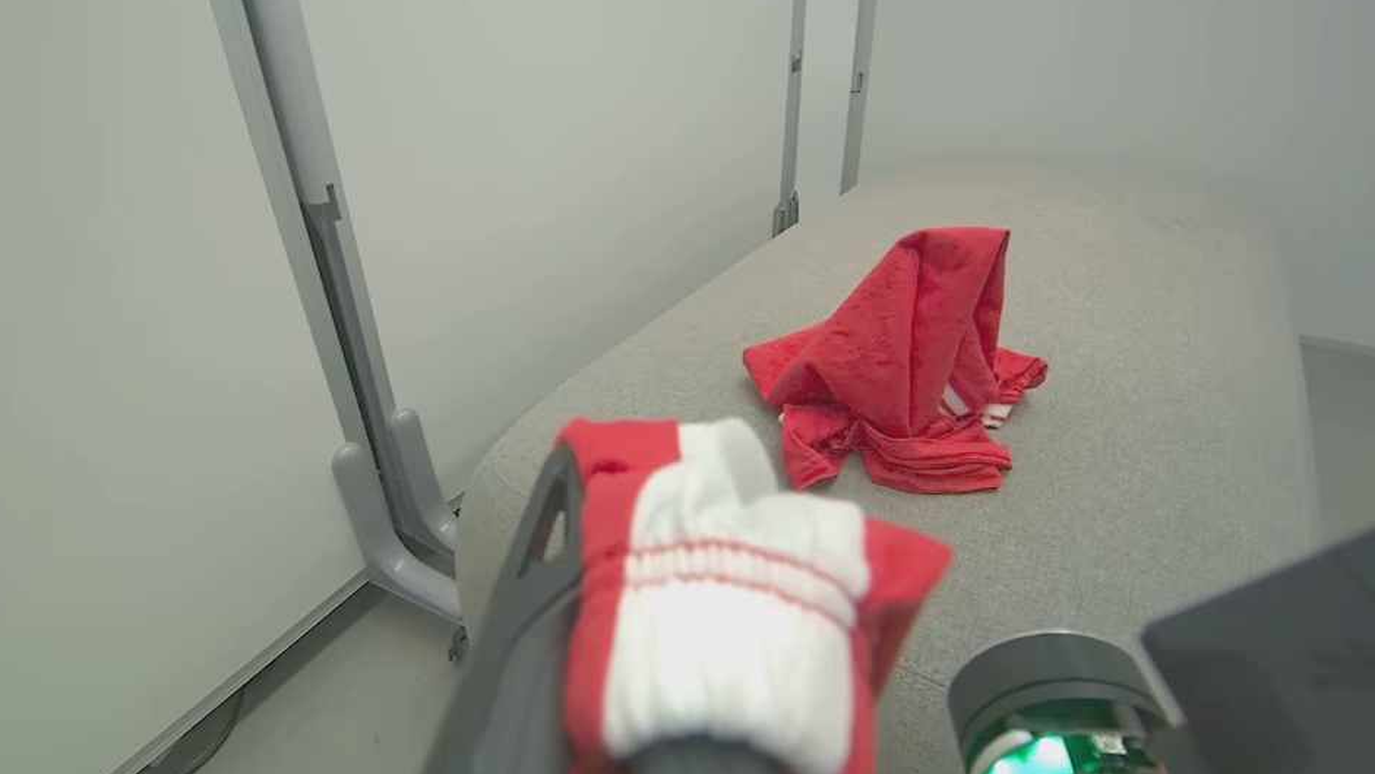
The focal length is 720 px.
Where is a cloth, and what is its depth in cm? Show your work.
Location: (890, 382)
Opposite edges: (869, 274), (932, 492)
Apparent size = √((932 − 869)² + (492 − 274)²) = 227 px
Real size ≈ 14.0 cm
Depth = focal length × real size ÷ apparent size = 720 × 14.0 ÷ 227 = 44.4 cm
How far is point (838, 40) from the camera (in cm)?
132.8
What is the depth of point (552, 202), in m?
0.936
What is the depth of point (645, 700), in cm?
6.1
